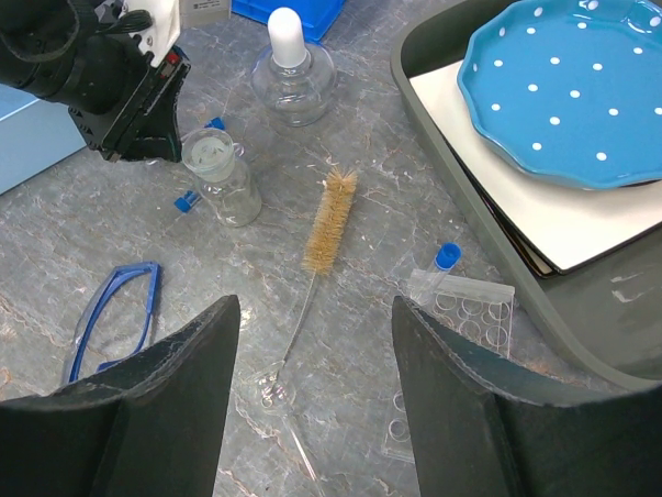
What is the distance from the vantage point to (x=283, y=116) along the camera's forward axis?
1.315 feet

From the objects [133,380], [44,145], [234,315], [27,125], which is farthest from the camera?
[44,145]

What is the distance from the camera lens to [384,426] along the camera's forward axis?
0.32 meters

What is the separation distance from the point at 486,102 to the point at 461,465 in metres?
0.34

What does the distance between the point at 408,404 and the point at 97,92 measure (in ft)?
0.94

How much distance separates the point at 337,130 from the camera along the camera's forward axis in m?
0.42

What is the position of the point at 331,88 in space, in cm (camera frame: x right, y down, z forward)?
(0.0, -14.8, 39.7)

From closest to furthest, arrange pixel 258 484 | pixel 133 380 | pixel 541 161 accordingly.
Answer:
pixel 133 380
pixel 258 484
pixel 541 161

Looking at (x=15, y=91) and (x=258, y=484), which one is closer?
(x=258, y=484)

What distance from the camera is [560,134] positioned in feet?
1.12

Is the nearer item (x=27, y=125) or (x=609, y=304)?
(x=609, y=304)

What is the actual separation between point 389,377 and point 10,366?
31.0 centimetres

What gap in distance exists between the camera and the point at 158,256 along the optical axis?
37.6 cm

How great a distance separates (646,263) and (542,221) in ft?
0.33

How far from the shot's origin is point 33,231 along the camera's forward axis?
391 mm

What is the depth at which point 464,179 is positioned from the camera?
0.32m

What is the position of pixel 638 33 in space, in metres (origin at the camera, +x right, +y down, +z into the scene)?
(0.262, -0.183, 0.370)

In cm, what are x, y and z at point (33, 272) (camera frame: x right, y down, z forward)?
(-26.7, 2.1, 37.6)

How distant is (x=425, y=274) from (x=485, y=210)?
2.46 inches

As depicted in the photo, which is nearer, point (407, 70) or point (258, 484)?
point (258, 484)

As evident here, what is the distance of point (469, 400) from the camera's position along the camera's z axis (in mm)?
75

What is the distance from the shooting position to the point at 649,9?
14.28 inches

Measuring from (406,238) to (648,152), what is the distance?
0.626 feet
